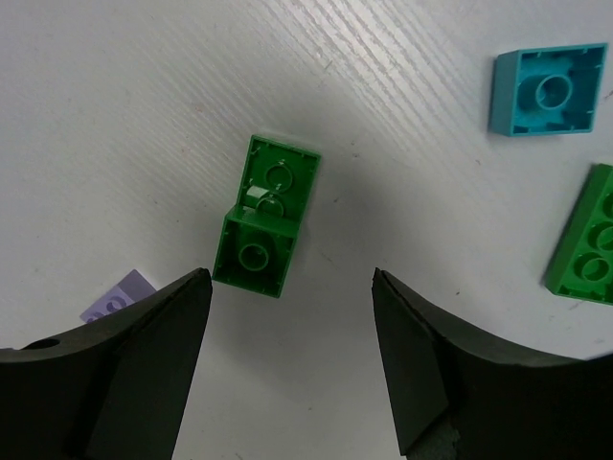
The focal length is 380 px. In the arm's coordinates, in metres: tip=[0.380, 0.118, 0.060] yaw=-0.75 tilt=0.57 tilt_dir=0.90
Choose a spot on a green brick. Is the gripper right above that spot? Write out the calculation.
Green brick: pixel (261, 230)
Going straight down, the gripper lands at: (294, 261)
Gap right in the picture ~ -0.015 m
Gap up in the picture ~ 0.013 m
Picture right, in the arm's axes = (cos(yaw), sin(yaw)) = (cos(-0.75), sin(-0.75)) = (0.732, -0.682)
Picture up, in the arm's axes = (-sin(yaw), cos(yaw)) = (0.682, 0.732)
Move = gap right * picture right + gap up * picture up = -0.015 * (0.732, -0.682) + 0.013 * (0.682, 0.732) = (-0.002, 0.020) m
Goal = tip + move = (0.380, 0.118) + (-0.002, 0.020) = (0.378, 0.138) m
Length of the move = sqrt((-0.002)**2 + 0.020**2) = 0.02010 m
Lined up (within 0.02 m)? 0.02010 >= 0.02, so no
